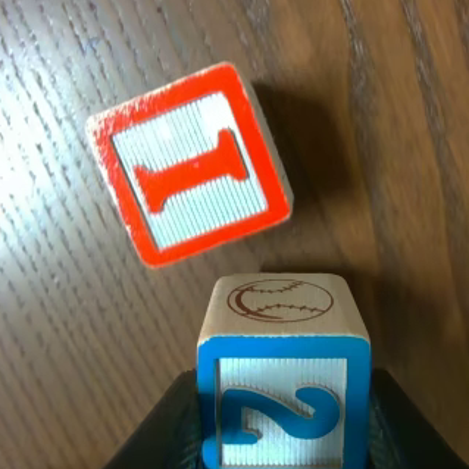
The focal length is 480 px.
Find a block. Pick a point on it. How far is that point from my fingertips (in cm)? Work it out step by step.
Where the fingertips would meet: pixel (275, 408), depth ≈ 9.5 cm
Block: pixel (184, 149), depth ≈ 8.5 cm
Ahead = object depth - fingertip depth = 8.5 - 9.5 = -1.0 cm
Right of the fingertips ≈ -1.6 cm
Down from the fingertips ≈ -5.0 cm
Total distance = √(ahead² + right² + down²) = √((-1.0)² + (-1.6)² + (-5.0)²) = 5.3 cm
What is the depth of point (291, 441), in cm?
8.2
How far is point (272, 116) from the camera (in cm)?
11.2
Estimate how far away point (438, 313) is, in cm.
12.0
